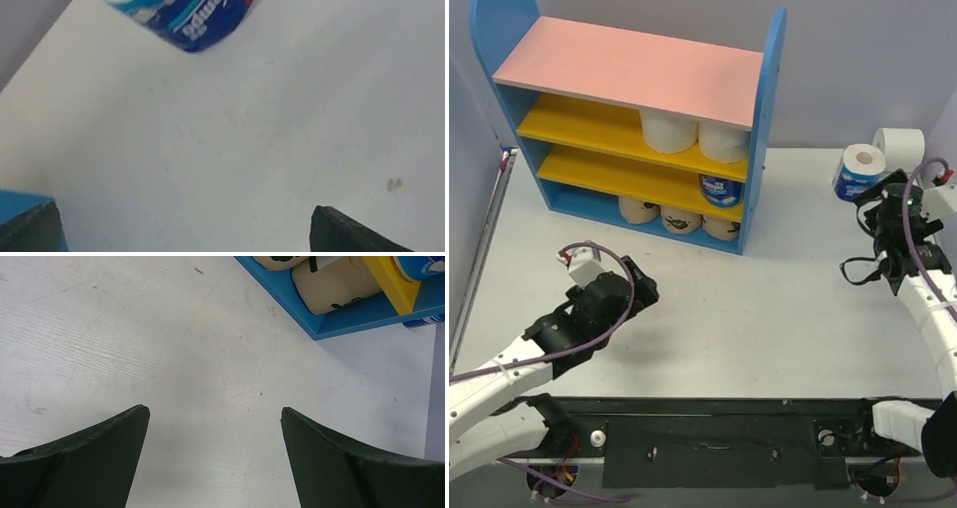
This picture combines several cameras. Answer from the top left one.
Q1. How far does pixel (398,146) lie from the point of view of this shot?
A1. 34.1 cm or so.

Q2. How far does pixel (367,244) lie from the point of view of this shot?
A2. 10.7 cm or so.

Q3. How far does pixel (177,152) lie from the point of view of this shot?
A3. 42.3 cm or so.

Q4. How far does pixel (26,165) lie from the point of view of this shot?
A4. 50.7 cm or so.

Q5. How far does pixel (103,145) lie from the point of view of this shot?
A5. 46.5 cm or so.

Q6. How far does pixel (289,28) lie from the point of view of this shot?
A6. 40.3 cm or so.

